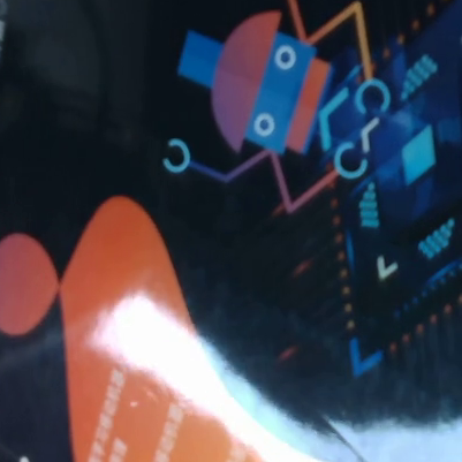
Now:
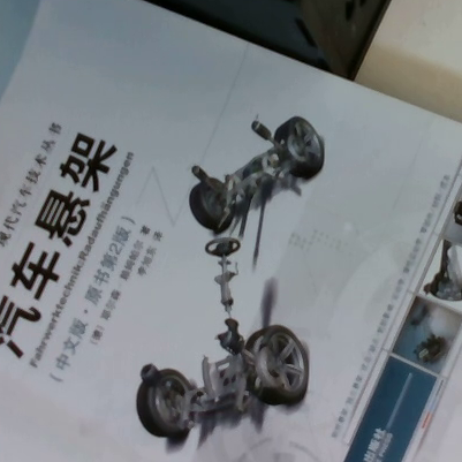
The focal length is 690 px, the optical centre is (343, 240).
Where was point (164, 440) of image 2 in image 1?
out of view
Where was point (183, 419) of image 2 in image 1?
out of view
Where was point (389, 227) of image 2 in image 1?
out of view
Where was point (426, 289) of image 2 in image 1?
out of view
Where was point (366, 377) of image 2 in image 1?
out of view
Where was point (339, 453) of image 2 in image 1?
out of view
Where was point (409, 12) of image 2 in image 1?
out of view
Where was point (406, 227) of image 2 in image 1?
out of view
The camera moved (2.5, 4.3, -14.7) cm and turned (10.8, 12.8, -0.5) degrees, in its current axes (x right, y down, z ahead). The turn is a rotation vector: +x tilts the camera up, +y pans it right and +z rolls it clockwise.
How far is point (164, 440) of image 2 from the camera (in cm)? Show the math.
Match in image 1: out of view, so can't triangulate
Depth by eye ~ 29.1 cm
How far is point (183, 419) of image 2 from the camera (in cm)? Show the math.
Match in image 1: out of view, so can't triangulate
Depth by eye ~ 29.0 cm
